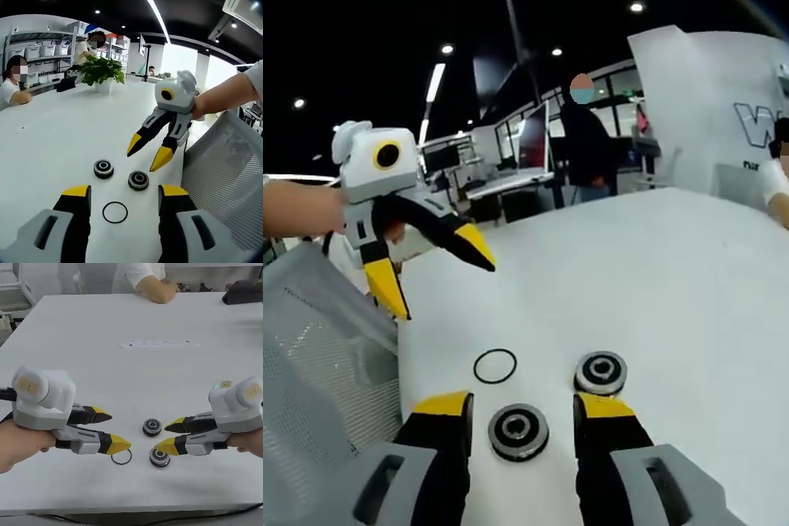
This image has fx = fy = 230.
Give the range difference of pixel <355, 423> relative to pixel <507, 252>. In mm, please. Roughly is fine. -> -330
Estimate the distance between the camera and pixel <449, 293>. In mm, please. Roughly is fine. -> 345
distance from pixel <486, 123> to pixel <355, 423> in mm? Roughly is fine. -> 5273
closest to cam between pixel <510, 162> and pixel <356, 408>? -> pixel <356, 408>
